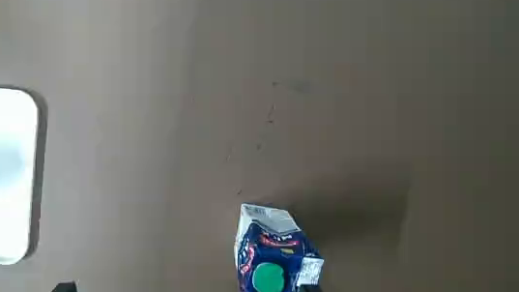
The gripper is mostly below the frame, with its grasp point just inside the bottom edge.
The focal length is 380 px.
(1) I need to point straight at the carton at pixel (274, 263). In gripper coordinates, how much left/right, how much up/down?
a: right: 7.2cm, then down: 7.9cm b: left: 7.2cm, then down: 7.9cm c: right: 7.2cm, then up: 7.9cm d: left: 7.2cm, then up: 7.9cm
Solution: a
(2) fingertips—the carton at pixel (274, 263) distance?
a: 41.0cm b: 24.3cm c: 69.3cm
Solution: b
